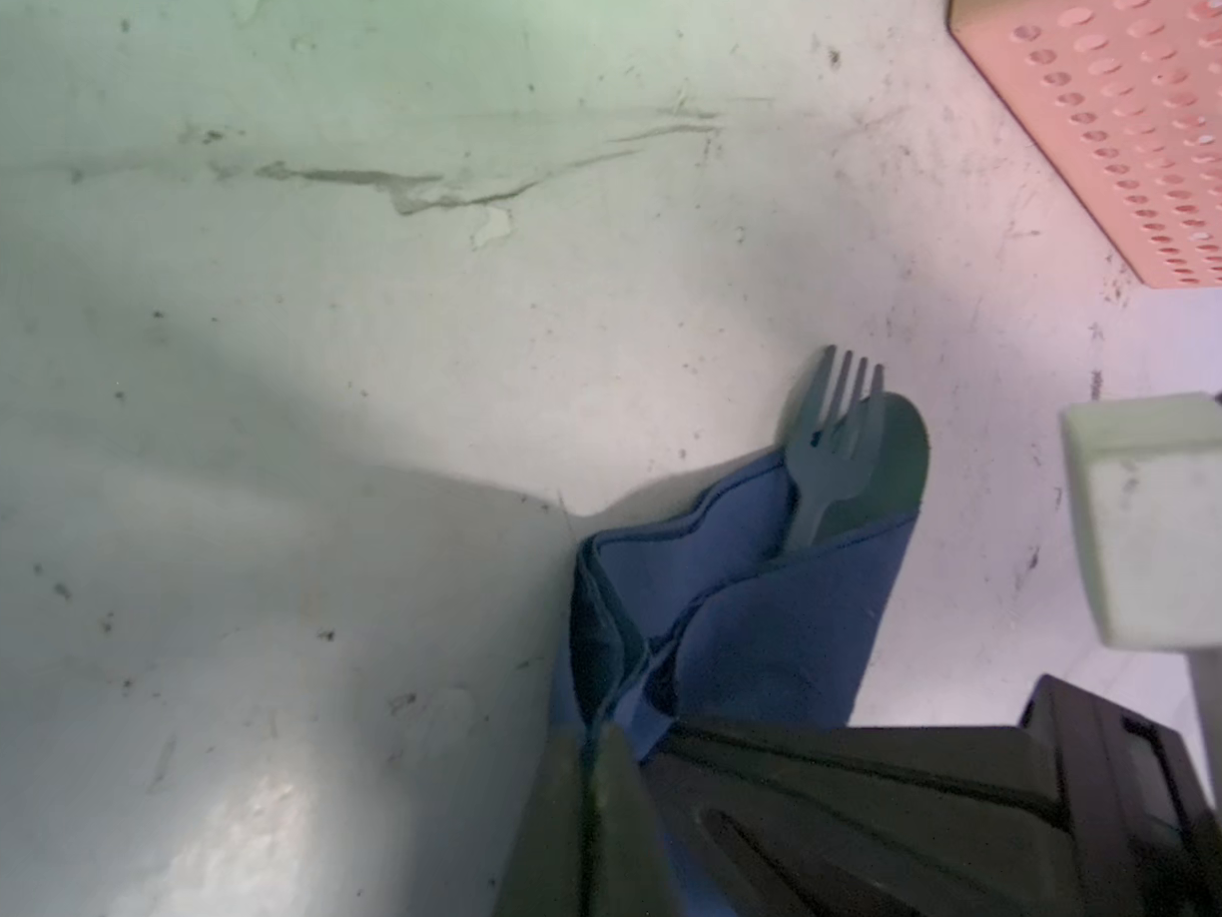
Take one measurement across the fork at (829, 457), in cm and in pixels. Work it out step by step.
Real span ≈ 6.3 cm
Endpoints: (794, 551), (867, 360)
Span in the image = sqrt((867 - 794)^2 + (551 - 360)^2) = 204 px
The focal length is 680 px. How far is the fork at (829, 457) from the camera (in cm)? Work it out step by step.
Distance from the camera = focal length * real span / span in the image = 680 * 6.3 / 204 = 21.0 cm
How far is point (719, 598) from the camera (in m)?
0.17
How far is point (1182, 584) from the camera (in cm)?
8.9
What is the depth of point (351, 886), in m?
0.12
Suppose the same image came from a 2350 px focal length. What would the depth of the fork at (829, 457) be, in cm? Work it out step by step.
Distance from the camera = focal length * real span / span in the image = 2350 * 6.3 / 204 = 72.6 cm
